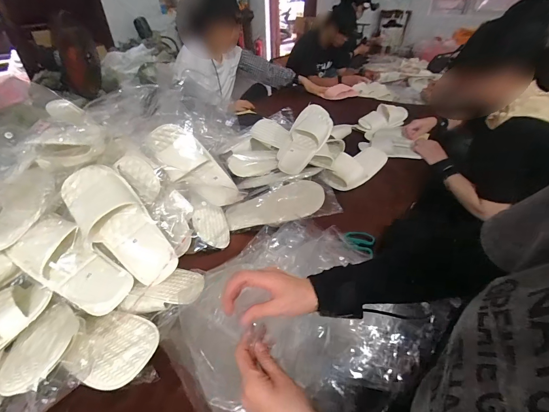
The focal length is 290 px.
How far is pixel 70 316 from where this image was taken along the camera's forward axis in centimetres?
46.6

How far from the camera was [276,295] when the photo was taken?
0.387m

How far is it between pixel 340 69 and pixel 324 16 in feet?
1.364

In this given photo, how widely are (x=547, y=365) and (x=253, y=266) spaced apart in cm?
46.5

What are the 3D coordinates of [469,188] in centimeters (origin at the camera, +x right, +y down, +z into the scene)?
(63.2, -5.6, 94.7)

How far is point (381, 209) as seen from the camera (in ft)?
2.832

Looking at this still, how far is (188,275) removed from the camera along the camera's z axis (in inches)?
22.93

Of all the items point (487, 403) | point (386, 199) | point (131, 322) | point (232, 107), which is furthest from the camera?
point (232, 107)

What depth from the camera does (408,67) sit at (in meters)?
2.249

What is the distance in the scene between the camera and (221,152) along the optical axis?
0.945 m

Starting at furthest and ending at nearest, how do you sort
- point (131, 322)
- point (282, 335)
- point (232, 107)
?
point (232, 107), point (131, 322), point (282, 335)

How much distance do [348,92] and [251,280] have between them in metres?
1.474

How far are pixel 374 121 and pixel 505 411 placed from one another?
1.142 m

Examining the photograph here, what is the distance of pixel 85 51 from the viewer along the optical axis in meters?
1.965

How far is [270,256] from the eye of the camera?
0.630 meters

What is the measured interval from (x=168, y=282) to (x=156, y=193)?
0.179 meters

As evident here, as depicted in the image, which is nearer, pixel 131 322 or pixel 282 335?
pixel 282 335

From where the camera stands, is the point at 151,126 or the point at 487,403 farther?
the point at 151,126

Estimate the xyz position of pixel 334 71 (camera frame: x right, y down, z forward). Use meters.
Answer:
(0.502, -1.132, 2.464)

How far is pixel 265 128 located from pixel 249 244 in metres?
0.474

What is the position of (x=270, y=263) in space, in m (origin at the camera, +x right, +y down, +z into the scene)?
(-0.008, 0.122, 0.623)

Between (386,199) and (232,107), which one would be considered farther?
(232,107)

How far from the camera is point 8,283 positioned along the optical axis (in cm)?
55.3
